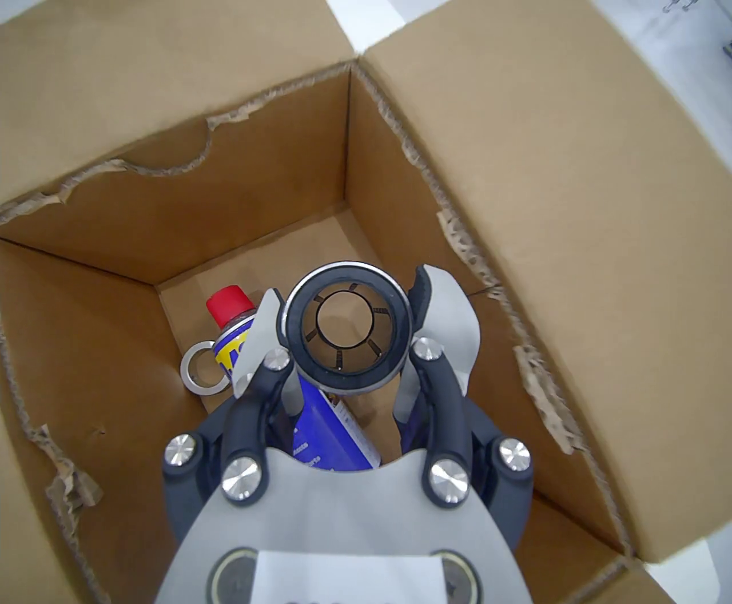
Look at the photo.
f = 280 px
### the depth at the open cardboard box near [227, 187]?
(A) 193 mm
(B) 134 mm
A

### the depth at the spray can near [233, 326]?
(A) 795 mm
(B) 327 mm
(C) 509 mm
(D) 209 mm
D

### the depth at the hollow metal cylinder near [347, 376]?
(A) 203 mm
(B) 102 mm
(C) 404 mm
B

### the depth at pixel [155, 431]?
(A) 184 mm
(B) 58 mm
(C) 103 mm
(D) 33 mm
A

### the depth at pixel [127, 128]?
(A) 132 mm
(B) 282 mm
A

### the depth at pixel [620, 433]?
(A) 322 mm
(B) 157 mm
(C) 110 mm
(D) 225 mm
C

